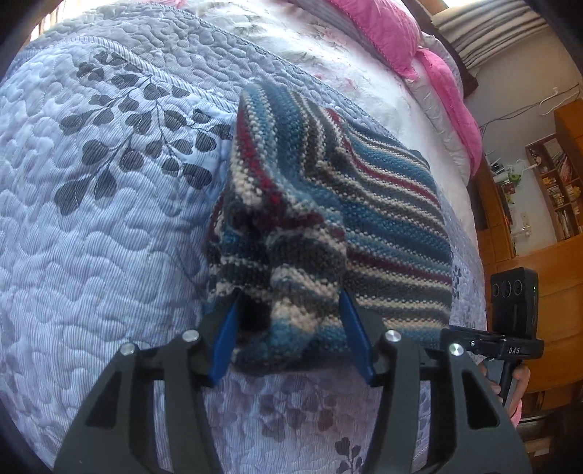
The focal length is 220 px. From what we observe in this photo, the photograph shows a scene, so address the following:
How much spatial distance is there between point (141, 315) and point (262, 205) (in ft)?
0.35

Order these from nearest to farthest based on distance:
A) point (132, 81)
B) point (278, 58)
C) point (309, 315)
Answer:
point (309, 315), point (132, 81), point (278, 58)

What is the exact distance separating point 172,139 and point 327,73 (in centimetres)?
32.1

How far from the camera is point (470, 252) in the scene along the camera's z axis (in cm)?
62.5

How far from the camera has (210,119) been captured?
192 millimetres

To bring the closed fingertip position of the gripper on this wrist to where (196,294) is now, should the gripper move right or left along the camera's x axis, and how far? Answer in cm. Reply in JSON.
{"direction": "left", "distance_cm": 7.1}

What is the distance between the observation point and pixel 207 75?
0.20m

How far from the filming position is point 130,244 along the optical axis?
0.405 ft

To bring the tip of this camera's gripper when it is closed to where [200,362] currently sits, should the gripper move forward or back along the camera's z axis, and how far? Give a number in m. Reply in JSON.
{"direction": "back", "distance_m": 0.065}

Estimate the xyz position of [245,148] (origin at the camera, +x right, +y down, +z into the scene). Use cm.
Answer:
(-2.8, -5.4, 12.3)

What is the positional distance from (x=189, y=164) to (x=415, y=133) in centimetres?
60.8

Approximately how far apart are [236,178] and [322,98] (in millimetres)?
273

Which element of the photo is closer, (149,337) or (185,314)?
(149,337)

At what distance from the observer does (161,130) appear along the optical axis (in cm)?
14.8

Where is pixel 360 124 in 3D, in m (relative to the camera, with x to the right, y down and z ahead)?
(0.116, -0.199, 0.333)

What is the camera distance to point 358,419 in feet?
0.60

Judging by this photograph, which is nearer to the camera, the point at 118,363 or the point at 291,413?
the point at 118,363

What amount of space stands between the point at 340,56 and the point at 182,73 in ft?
1.29

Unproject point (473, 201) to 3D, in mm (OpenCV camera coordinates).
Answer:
(1783, -388, 1658)

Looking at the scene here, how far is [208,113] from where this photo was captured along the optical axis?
191 millimetres

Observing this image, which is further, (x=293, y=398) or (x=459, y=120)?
(x=459, y=120)

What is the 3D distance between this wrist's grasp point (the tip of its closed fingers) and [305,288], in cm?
2.4

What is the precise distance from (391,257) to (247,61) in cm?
31.7

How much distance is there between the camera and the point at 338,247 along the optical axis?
123 mm

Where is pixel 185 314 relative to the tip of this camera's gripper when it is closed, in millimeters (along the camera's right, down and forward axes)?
(-75, 17, 9)

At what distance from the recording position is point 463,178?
90.0cm

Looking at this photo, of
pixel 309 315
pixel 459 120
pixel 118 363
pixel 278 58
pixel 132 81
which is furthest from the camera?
pixel 459 120
